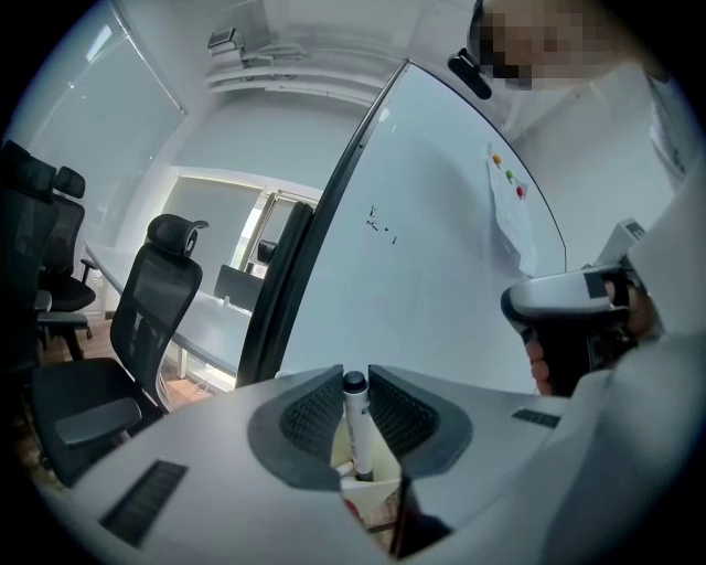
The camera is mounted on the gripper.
Tell me whether the black cap seen at 354,382 is closer to the camera than pixel 259,196.
Yes

